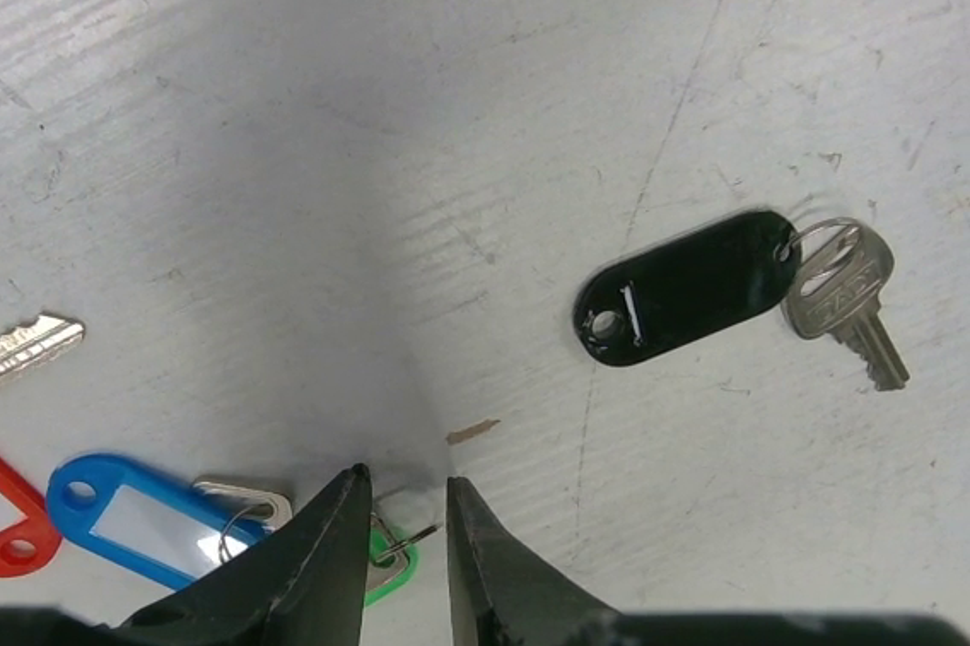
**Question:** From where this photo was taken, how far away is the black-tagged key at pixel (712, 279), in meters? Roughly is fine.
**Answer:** The range from the camera to the black-tagged key at pixel (712, 279) is 0.14m.

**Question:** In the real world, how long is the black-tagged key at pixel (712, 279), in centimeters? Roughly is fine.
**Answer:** The maximum extent of the black-tagged key at pixel (712, 279) is roughly 5cm.

